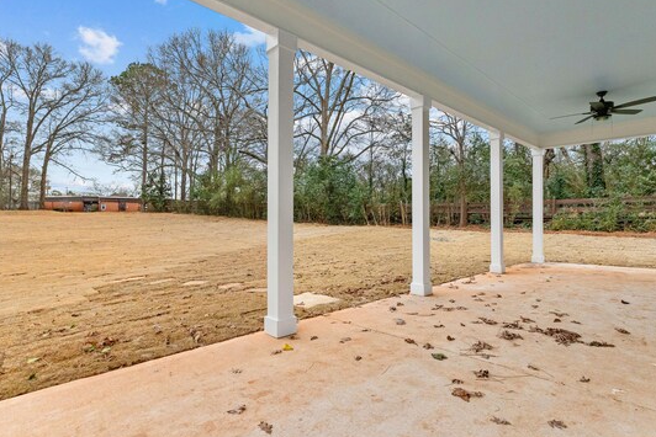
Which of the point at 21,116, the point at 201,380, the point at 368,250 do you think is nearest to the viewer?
the point at 201,380

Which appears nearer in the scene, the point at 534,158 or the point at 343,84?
the point at 534,158

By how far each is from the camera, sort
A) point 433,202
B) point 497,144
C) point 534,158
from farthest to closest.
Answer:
point 433,202
point 534,158
point 497,144

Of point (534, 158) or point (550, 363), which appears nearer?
point (550, 363)

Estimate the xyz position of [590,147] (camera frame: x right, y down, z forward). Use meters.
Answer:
(7.61, -2.09, 9.90)

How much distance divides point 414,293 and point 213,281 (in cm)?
253

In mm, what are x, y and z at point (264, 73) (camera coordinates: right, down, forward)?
(-1648, -3788, 8806)

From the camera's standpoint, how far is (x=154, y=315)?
9.80 ft

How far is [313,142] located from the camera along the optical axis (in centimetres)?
1094

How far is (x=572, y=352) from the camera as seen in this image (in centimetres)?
220

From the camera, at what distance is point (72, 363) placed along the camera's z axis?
6.66ft

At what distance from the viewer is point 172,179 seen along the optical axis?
247 inches

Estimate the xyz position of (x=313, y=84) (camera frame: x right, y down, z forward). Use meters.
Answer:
(-0.46, -4.40, 11.07)

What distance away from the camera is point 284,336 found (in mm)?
2491

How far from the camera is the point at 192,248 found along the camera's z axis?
639 cm

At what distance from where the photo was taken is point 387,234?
876 cm

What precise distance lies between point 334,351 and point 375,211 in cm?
806

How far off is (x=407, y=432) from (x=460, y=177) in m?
9.91

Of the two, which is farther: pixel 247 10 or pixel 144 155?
pixel 144 155

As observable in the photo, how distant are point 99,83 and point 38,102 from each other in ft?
2.36

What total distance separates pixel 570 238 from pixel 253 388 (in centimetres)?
933

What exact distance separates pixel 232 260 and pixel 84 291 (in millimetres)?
2407

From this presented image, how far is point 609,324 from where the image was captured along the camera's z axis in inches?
110
